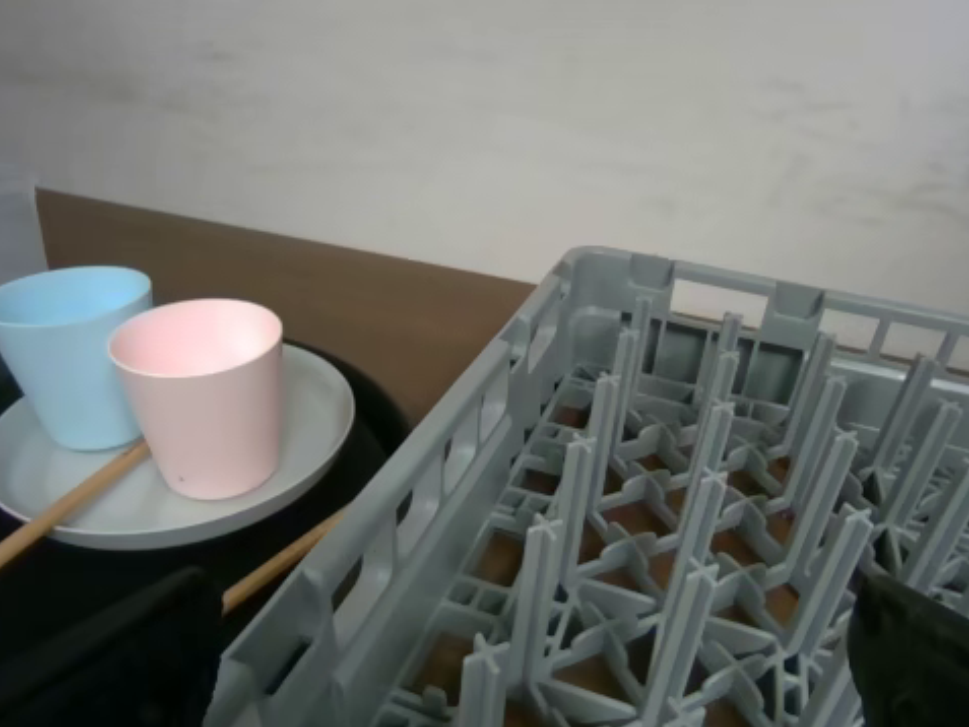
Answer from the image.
Prompt: Looking through the wrist camera, on which side of the gripper would you find the cups at pixel 194,386: left or right?
Response: left

Prompt: If a flashlight at the cups at pixel 194,386 were aimed straight at the chopstick at pixel 11,549, which way across the photo would its beam point, left or right?
Response: left

